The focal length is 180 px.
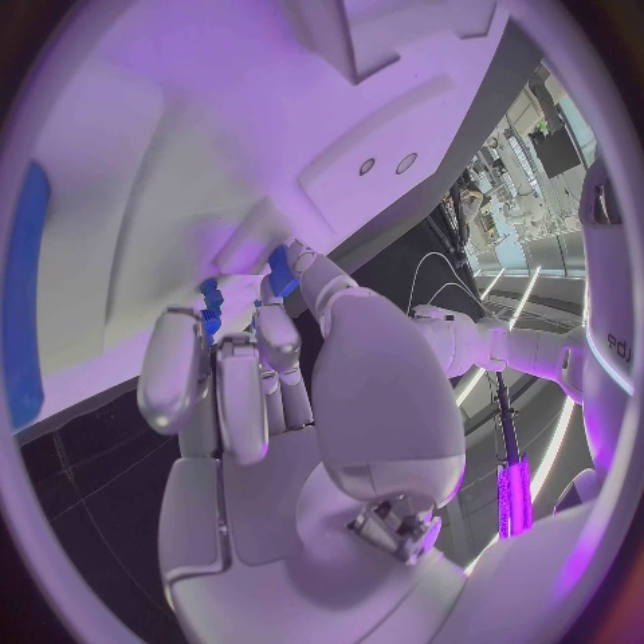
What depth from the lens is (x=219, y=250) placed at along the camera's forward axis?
9.9cm

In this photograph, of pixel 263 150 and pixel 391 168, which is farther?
pixel 391 168

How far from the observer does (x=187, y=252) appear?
0.081m

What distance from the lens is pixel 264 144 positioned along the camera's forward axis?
0.194 feet

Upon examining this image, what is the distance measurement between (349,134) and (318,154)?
20 mm

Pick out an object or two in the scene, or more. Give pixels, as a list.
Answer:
- board (148, 161)

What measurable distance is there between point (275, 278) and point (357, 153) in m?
0.084

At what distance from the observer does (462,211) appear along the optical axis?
0.468 metres

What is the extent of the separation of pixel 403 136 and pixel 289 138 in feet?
0.253

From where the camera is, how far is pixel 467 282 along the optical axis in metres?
0.597

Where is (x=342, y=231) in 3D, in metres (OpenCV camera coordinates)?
(0.029, -0.080, 0.187)

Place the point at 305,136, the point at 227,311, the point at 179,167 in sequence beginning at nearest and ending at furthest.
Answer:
the point at 179,167 → the point at 305,136 → the point at 227,311

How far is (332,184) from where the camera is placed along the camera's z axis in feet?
0.322

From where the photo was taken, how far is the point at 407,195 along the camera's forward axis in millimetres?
223

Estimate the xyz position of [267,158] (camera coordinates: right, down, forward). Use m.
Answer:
(-0.022, -0.059, 0.067)

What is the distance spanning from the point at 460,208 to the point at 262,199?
713 millimetres

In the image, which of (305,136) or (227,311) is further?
(227,311)

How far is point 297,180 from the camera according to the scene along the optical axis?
0.091 m
